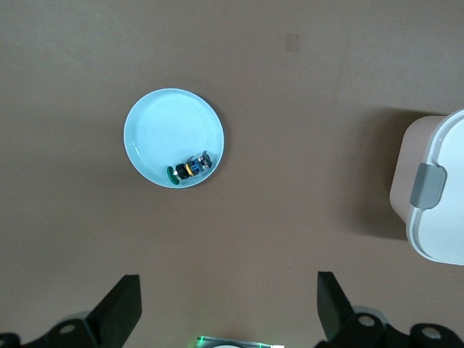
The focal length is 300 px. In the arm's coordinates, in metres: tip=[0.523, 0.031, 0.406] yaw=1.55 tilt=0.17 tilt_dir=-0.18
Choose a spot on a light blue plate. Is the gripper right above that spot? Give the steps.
Light blue plate: at (171, 125)
Where the gripper would land: (250, 142)
Gap right in the image ~ -0.147 m
Gap up in the image ~ 0.035 m
Image right, in the arm's axes = (cos(yaw), sin(yaw)) = (cos(1.55), sin(1.55)) = (0.021, 1.000)
Image up, in the arm's axes = (-sin(yaw), cos(yaw)) = (-1.000, 0.021)
Move = gap right * image right + gap up * image up = -0.147 * (0.021, 1.000) + 0.035 * (-1.000, 0.021) = (-0.038, -0.146) m
Goal = tip + move = (0.523, 0.031) + (-0.038, -0.146) = (0.485, -0.115) m
Distance to move = sqrt((-0.038)**2 + (-0.146)**2) = 0.151 m
Lined up (within 0.02 m)? 0.151 >= 0.02, so no
